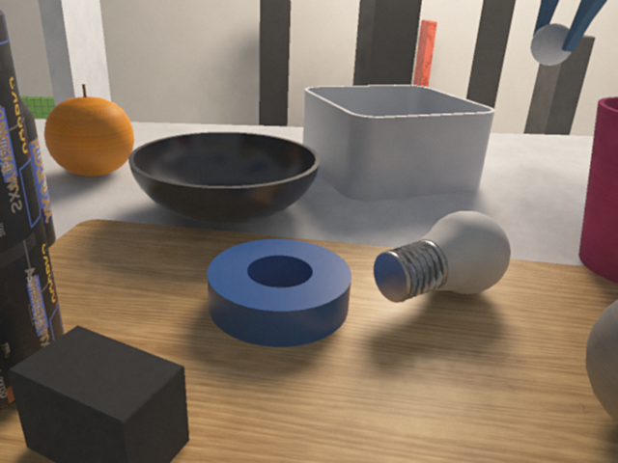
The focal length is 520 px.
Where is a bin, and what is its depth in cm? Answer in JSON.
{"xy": [396, 142], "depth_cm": 38.1}
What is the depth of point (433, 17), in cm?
296.5
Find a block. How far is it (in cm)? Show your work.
Location: (100, 401)
Opposite edges: (13, 394), (185, 394)
Size in pixels = 185 - 13 = 172 px
Real size ≈ 5.3 cm
Depth = focal length × real size / size in pixels = 520 × 5.3 / 172 = 16.0 cm
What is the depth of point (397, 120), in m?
0.374
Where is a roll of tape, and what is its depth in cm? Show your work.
Location: (278, 307)
Opposite edges: (208, 293), (349, 293)
Size in pixels = 349 - 208 = 141 px
Real size ≈ 6.5 cm
Depth = focal length × real size / size in pixels = 520 × 6.5 / 141 = 24.0 cm
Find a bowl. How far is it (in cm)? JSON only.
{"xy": [224, 169], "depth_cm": 40.4}
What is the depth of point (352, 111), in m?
0.492
